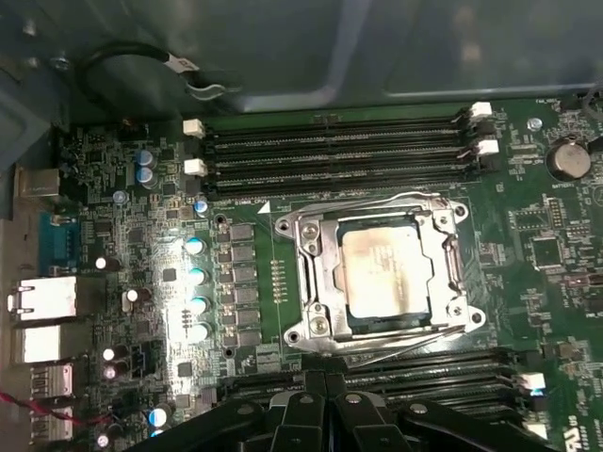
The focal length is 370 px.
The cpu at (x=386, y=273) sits nineteen centimetres from the camera.
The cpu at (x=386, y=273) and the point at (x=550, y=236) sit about ten centimetres from each other.
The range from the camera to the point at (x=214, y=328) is eighteen centimetres.
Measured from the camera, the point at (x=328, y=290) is eighteen centimetres away.
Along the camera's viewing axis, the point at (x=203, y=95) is eighteen centimetres out.
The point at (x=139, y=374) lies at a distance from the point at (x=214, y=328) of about four centimetres.
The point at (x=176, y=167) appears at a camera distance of twenty centimetres.
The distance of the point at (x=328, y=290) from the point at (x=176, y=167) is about ten centimetres.
